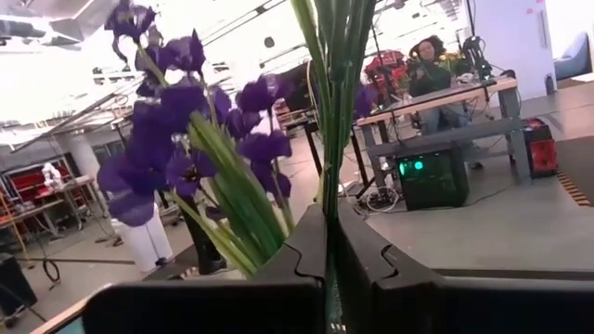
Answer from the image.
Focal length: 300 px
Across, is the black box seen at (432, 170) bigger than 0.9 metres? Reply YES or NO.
NO
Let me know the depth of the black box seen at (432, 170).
Close to 2367 millimetres.
